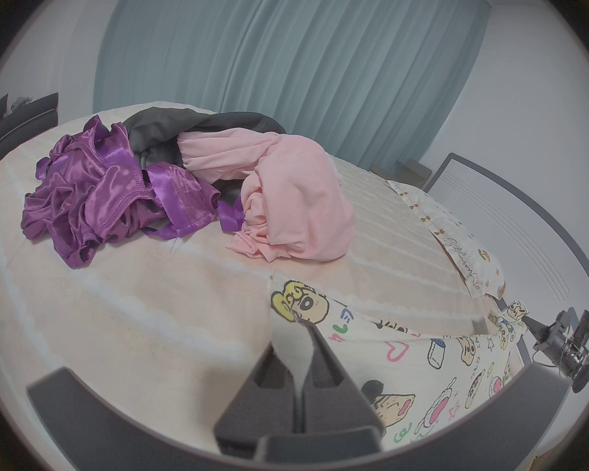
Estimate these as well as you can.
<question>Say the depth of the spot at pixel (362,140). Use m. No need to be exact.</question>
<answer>approx. 1.16 metres</answer>
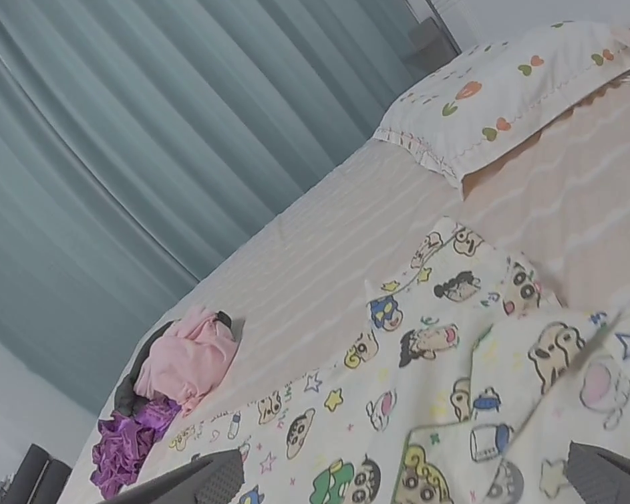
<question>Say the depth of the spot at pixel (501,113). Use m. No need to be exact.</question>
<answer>approx. 0.44 metres</answer>
